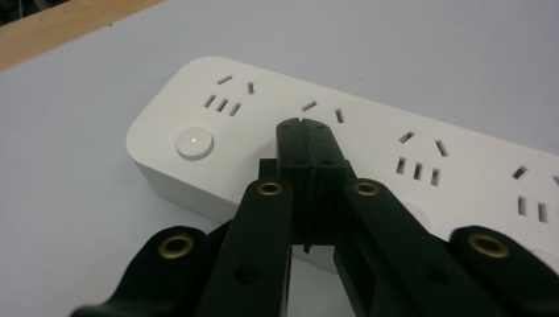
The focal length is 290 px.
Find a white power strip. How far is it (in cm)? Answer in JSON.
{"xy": [467, 178], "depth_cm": 10.8}
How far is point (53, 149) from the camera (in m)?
0.16
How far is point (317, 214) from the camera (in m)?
0.09
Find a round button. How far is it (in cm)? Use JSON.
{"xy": [194, 141], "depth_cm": 11.7}
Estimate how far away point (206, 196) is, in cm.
11.3
